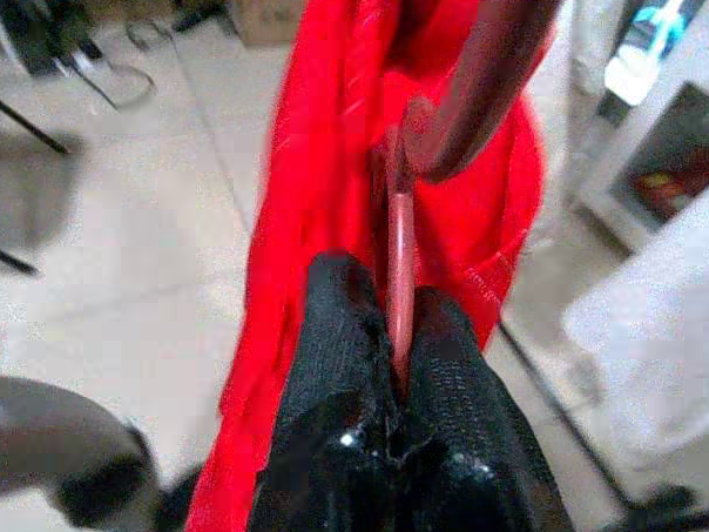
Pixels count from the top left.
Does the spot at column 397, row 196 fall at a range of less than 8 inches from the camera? Yep
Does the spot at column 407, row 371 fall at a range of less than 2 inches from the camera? Nope
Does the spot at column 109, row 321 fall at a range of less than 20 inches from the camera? Nope
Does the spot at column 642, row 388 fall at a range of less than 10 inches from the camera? Nope
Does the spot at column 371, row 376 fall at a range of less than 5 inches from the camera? Yep
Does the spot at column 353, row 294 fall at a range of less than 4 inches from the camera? Yep
